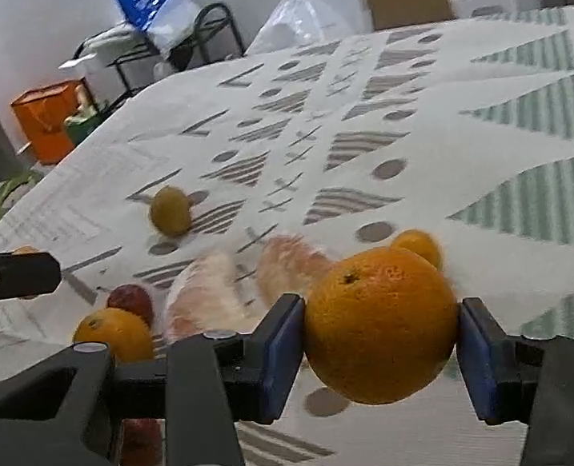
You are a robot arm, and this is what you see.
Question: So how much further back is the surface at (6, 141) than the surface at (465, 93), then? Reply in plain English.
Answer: Around 2303 mm, I think.

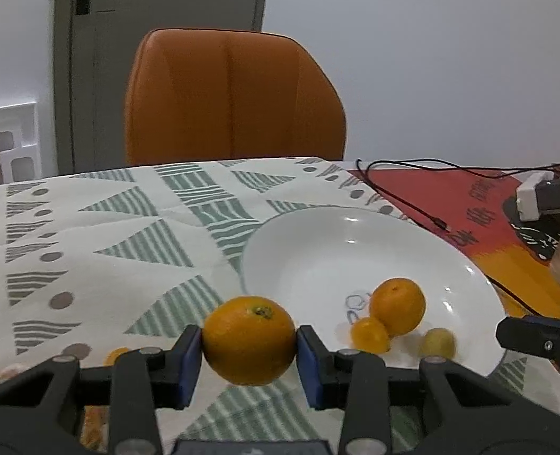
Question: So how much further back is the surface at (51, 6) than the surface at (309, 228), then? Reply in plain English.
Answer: Around 790 mm, I think.

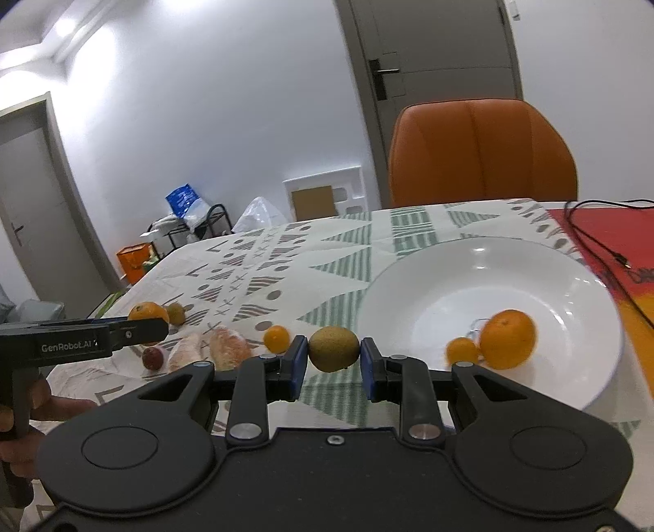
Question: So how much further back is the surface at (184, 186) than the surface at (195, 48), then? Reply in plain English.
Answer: Around 469 mm, I think.

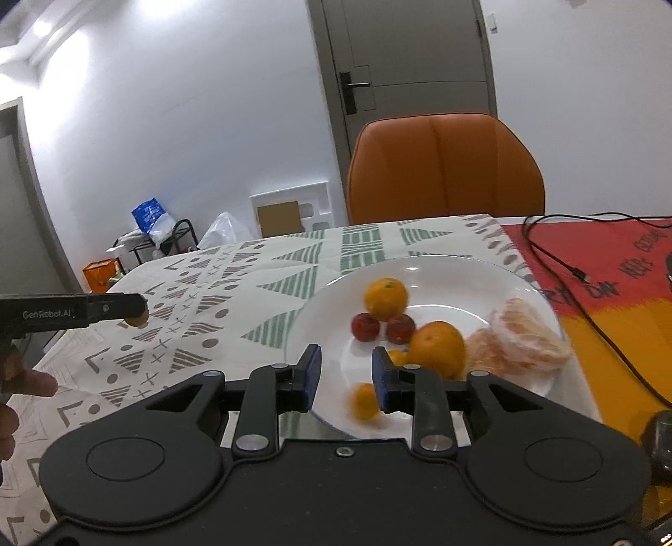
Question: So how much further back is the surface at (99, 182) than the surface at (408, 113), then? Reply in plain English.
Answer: Around 289 mm, I think.

